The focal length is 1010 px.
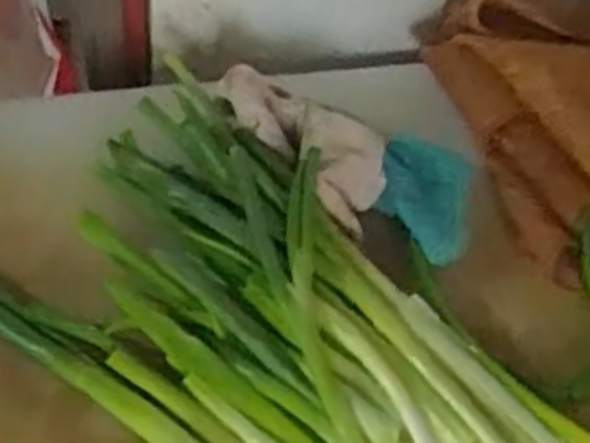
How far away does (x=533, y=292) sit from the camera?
689mm

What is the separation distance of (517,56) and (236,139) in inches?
9.68

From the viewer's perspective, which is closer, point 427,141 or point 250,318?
point 250,318

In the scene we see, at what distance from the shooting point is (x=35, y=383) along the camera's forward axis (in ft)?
2.000

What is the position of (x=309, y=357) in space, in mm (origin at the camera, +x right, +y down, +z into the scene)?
(9, 83, 620)

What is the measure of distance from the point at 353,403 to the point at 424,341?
76mm

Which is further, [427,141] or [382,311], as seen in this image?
[427,141]

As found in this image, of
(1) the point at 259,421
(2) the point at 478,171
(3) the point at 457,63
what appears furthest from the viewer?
(3) the point at 457,63

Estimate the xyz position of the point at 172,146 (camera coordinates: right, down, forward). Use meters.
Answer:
(-0.089, -0.054, 0.735)

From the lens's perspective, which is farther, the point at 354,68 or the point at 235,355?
the point at 354,68

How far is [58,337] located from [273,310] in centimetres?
13.8

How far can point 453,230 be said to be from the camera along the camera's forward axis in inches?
28.53

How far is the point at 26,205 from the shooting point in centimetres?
70.0

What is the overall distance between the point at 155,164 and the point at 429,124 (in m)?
0.230

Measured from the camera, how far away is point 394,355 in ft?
2.081

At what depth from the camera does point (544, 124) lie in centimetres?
74.9

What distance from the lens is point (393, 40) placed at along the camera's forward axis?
0.955m

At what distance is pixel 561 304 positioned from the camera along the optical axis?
2.238ft

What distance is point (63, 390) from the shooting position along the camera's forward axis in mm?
611

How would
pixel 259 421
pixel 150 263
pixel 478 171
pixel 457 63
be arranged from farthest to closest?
pixel 457 63
pixel 478 171
pixel 150 263
pixel 259 421

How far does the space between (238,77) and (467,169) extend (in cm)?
18.7

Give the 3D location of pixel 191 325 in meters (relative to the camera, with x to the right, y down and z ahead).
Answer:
(-0.066, 0.066, 0.642)

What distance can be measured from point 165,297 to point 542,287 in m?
0.254
